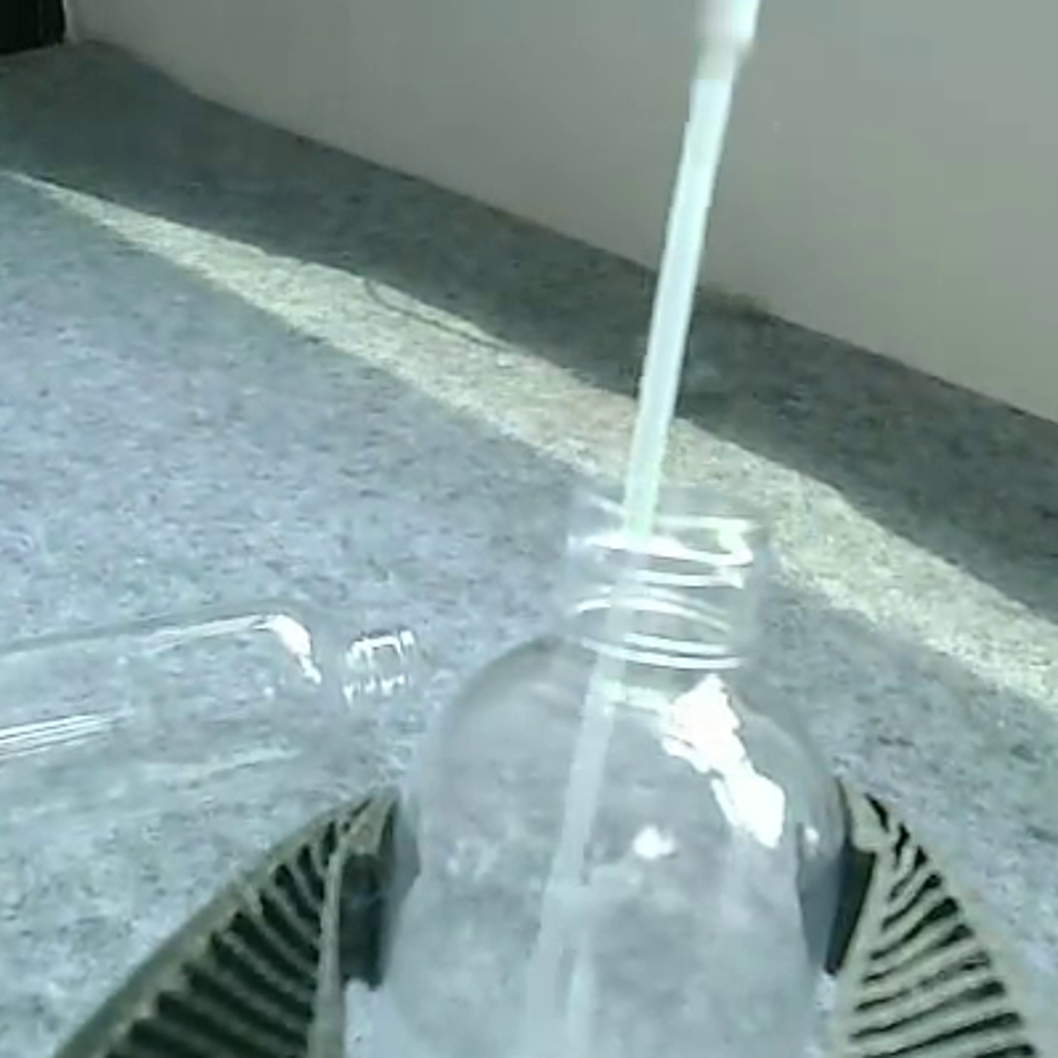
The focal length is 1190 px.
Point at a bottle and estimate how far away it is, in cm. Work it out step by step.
Location: (595, 1000)
Opposite edges: (393, 840), (834, 902)
Size in pixels = √((834 - 393)² + (902 - 840)²) = 445 px
True size ≈ 4.6 cm
Depth = focal length × true size / size in pixels = 1190 × 4.6 / 445 = 12.3 cm
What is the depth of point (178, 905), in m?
0.24
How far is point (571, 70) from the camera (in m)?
0.50
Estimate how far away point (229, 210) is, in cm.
51.7
